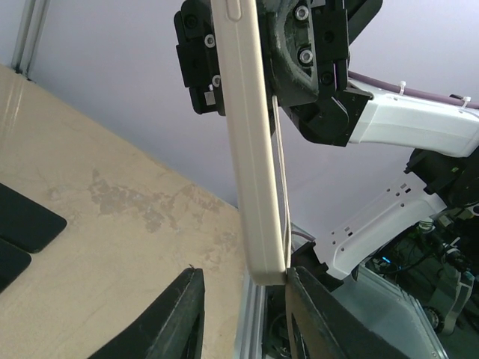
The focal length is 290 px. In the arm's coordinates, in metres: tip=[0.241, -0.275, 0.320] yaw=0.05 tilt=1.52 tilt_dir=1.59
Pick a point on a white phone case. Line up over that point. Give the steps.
White phone case: at (235, 16)
Going straight down, the gripper lands at: (244, 283)
Offset right in the picture ≈ -0.042 m
Offset up in the picture ≈ 0.026 m
Picture right, in the arm's axes = (cos(yaw), sin(yaw)) = (cos(0.05), sin(0.05)) = (0.999, 0.050)
Picture up, in the arm's axes = (-sin(yaw), cos(yaw)) = (-0.050, 0.999)
Move = offset right × picture right + offset up × picture up = -0.042 × (0.999, 0.050) + 0.026 × (-0.050, 0.999) = (-0.043, 0.024) m
Target = tip + move = (0.241, -0.275) + (-0.043, 0.024) = (0.198, -0.251) m
Length of the move = √((-0.043)² + 0.024²) = 0.049 m
Lined up to begin with (within 0.02 m)? 0.049 ≥ 0.02, so no
